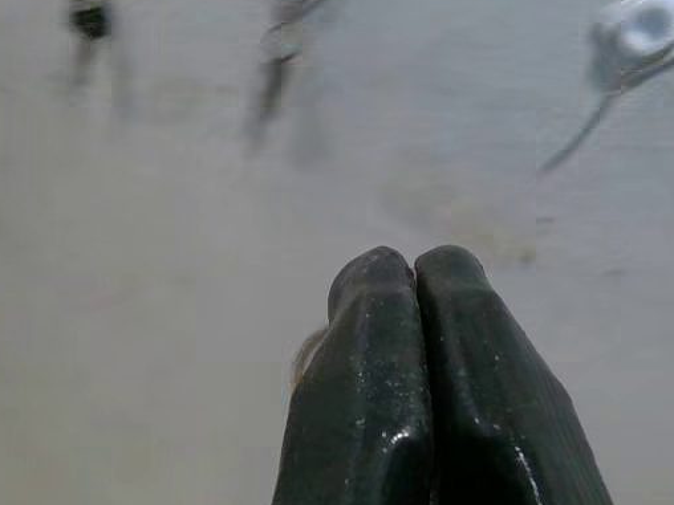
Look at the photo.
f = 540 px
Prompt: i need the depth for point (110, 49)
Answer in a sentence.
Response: In this image, the depth of point (110, 49) is roughly 55.9 cm.

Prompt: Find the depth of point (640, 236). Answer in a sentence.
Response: The distance from the camera to point (640, 236) is 32.8 cm.

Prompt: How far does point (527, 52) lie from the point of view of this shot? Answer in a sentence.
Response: The z-distance from the camera to point (527, 52) is 35.1 cm.

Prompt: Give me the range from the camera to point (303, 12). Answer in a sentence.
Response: The range from the camera to point (303, 12) is 43.3 cm.

